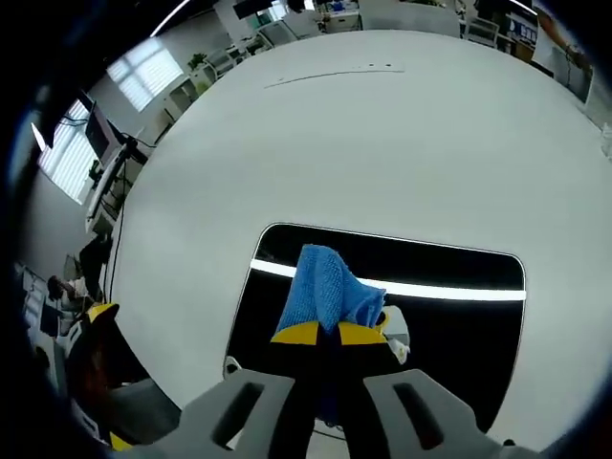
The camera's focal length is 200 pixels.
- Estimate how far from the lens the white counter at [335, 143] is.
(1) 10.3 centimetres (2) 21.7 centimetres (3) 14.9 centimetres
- 2
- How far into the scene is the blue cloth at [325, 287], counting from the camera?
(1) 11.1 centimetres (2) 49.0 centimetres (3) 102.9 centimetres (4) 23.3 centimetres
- 1
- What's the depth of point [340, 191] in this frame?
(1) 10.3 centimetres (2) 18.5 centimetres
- 2
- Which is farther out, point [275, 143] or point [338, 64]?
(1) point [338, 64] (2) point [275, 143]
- 1
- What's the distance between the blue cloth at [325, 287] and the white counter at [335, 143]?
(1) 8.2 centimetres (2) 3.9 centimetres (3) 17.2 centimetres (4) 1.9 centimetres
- 3
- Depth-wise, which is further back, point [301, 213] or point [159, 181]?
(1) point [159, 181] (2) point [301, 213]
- 1
